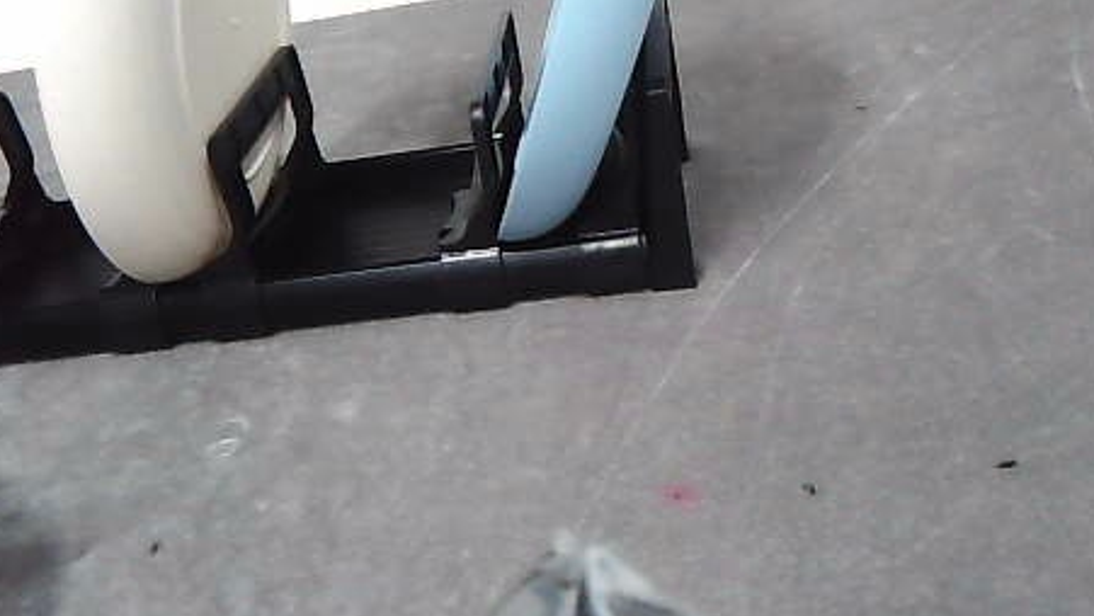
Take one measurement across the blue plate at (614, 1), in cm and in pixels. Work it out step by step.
Actual span ≈ 2.9 cm
Edges: (553, 0), (647, 25)
Span in pixels = √((647 - 553)² + (25 - 0)²) = 97 px
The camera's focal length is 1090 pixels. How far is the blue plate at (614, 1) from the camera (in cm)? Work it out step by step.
Depth = focal length × actual span / span in pixels = 1090 × 2.9 / 97 = 32.6 cm
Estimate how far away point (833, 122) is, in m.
0.48
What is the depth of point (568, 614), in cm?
11.0
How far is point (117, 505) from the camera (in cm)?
35.0
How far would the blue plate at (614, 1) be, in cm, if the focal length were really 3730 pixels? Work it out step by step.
Depth = focal length × actual span / span in pixels = 3730 × 2.9 / 97 = 111.5 cm
